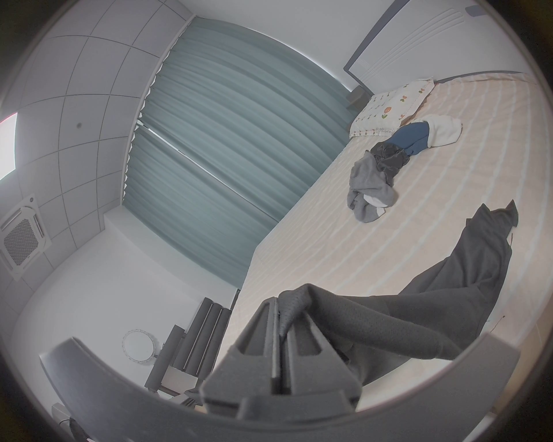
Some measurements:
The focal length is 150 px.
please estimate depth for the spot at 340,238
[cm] 55.0 cm
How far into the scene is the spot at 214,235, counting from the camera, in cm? 215.2 cm
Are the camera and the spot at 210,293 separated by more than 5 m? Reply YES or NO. NO
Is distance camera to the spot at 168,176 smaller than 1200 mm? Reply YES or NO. NO
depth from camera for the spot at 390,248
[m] 0.332 m
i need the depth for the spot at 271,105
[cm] 131.6 cm
